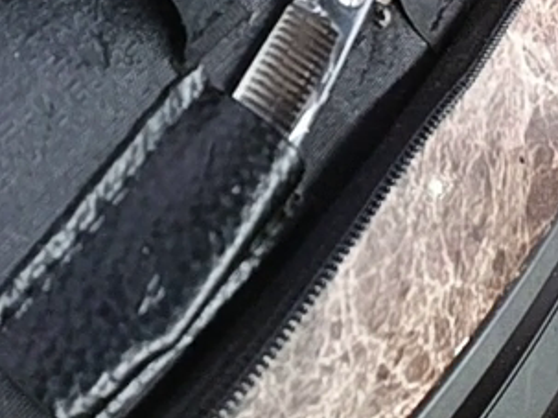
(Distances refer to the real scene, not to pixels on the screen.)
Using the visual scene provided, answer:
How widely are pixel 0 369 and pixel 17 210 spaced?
0.072 feet

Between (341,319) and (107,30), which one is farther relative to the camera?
(341,319)

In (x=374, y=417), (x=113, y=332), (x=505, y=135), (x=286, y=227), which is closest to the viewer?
(x=113, y=332)

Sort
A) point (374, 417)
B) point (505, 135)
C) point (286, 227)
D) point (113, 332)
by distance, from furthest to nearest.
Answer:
point (505, 135) → point (374, 417) → point (286, 227) → point (113, 332)

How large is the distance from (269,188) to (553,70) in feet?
0.384

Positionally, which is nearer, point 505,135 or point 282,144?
point 282,144

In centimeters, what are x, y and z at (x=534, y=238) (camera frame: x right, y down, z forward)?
(6.8, 0.9, 15.8)

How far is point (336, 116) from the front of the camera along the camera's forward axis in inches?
4.44

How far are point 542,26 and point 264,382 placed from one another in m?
0.128

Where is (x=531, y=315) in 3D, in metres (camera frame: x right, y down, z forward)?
(0.066, 0.028, 0.155)

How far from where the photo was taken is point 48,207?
83 mm

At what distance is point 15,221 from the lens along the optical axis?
0.081 m

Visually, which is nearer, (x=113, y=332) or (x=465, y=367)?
(x=113, y=332)

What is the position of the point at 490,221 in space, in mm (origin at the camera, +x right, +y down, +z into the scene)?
(51, 4, 148)

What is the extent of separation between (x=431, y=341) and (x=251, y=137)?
6.8 cm

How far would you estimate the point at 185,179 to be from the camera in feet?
0.296

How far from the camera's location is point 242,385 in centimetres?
9.1

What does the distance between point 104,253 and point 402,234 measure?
6.7 centimetres

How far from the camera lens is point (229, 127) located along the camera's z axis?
0.094 meters

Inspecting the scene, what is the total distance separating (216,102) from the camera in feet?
0.316

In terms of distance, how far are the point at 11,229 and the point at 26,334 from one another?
1.5 centimetres

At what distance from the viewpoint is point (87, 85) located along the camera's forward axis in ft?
0.286

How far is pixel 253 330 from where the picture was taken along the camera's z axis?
0.095 metres
